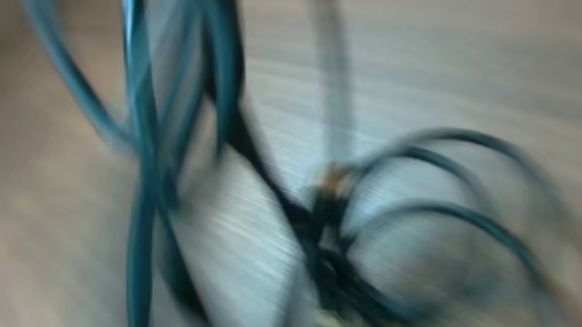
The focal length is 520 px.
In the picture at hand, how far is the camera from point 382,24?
399 mm

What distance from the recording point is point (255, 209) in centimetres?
35.1

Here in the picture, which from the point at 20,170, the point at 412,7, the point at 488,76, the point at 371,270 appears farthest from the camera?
the point at 20,170

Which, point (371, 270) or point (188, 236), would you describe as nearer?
point (371, 270)

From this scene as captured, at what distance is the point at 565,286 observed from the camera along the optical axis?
22.9 cm

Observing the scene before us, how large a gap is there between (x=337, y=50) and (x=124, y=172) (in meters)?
0.206

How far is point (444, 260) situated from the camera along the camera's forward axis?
26.5 cm

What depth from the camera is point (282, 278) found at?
12.11 inches

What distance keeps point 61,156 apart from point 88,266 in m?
0.162

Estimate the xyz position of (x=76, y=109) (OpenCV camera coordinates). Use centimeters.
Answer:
(-22.6, -5.6, 55.8)

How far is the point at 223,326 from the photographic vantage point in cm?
30.8

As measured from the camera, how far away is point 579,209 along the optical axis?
0.247m

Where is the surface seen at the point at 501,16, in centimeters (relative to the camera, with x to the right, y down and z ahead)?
(13.9, -9.6, 34.6)

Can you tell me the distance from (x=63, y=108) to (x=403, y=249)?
0.439 meters

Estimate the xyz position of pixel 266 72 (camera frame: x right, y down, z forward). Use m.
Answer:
(-0.019, -0.073, 0.434)

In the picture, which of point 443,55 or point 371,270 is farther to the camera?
point 443,55

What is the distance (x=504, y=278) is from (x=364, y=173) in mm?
109

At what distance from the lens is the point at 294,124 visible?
1.253 feet

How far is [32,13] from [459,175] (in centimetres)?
71.6

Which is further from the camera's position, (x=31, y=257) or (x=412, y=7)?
(x=31, y=257)

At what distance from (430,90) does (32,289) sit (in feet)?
1.129

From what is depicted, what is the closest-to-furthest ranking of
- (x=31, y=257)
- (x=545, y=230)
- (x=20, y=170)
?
(x=545, y=230), (x=31, y=257), (x=20, y=170)

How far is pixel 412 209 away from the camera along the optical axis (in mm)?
292
